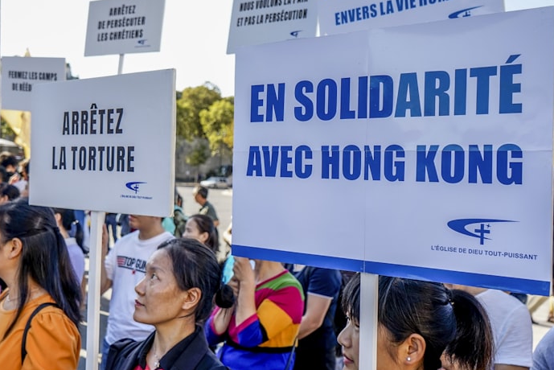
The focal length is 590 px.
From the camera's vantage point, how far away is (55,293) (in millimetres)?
2403

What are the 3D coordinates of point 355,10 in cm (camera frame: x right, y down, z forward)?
(51, -114, 383)

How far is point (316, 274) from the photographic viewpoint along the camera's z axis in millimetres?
4043

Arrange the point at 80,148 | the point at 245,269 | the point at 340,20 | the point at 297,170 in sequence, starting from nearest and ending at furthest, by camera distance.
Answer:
the point at 297,170 → the point at 80,148 → the point at 245,269 → the point at 340,20

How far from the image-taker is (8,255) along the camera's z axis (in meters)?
2.44

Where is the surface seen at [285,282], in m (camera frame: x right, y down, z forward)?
(0.04, 0.55, 3.35)

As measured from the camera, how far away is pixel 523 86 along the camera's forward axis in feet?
4.71

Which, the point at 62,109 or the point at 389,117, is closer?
the point at 389,117

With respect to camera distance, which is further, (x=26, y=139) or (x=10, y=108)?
(x=26, y=139)

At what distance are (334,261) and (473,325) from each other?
0.59 meters

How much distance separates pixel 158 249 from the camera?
256 cm

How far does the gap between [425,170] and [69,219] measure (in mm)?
3781

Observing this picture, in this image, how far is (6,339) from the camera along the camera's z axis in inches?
89.5

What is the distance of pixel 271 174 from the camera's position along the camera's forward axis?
184 cm

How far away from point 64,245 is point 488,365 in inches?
69.4

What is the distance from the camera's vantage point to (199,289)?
2430mm

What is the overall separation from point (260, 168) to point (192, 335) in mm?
818

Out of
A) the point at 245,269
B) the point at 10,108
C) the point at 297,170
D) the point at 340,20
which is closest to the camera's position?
the point at 297,170

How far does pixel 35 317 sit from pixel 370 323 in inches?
53.7

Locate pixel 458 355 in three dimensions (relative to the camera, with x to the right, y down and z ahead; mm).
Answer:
(591, 557, 1974)

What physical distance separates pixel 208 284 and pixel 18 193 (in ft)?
14.9

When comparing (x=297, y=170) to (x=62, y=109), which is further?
(x=62, y=109)

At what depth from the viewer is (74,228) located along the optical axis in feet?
20.8
